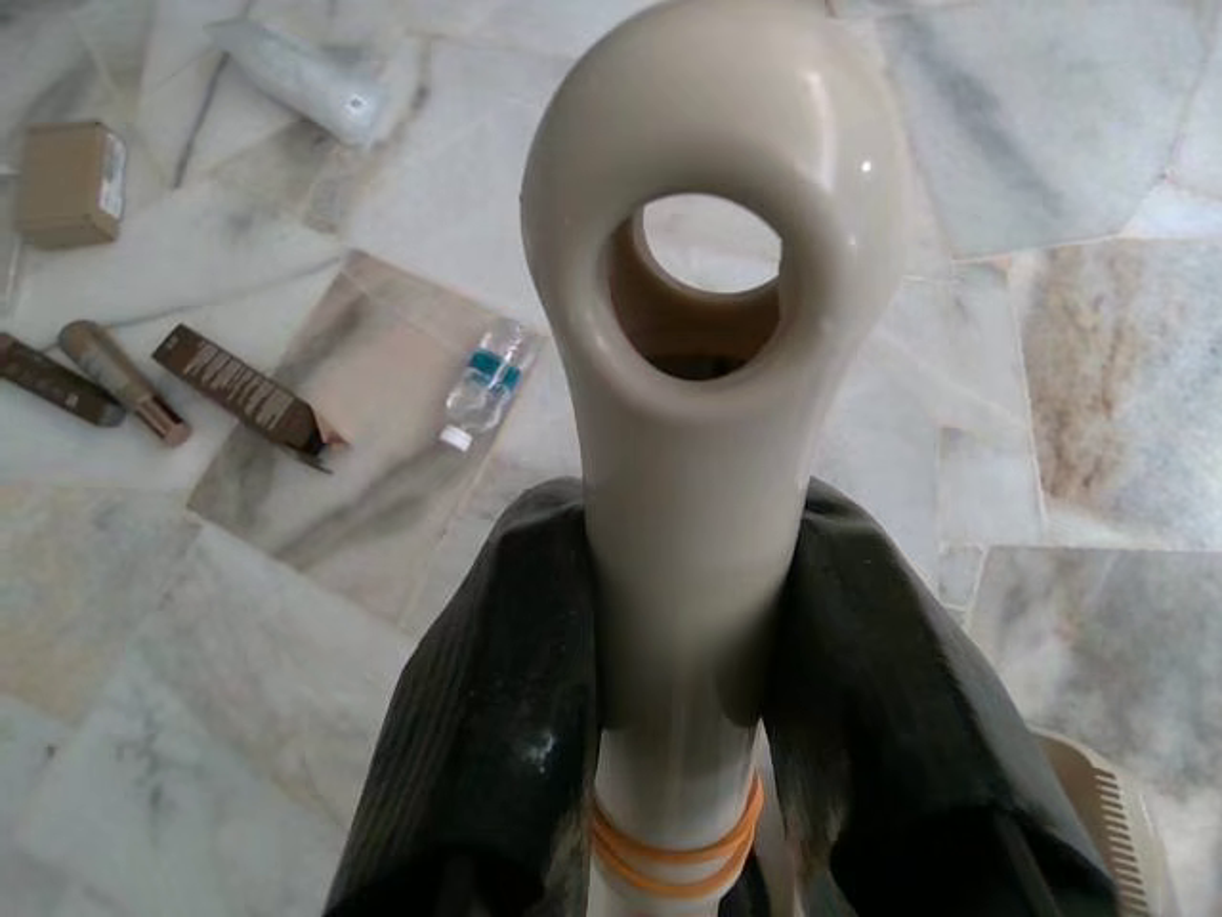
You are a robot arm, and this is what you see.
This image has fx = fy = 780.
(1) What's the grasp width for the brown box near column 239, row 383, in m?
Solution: Approximately 0.05 m.
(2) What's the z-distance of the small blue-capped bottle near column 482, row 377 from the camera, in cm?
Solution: Approximately 72 cm.
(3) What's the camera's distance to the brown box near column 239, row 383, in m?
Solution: Approximately 0.73 m.
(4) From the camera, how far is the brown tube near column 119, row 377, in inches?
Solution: Approximately 30 in.
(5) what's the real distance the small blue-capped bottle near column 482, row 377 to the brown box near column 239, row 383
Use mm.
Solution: Approximately 234 mm.
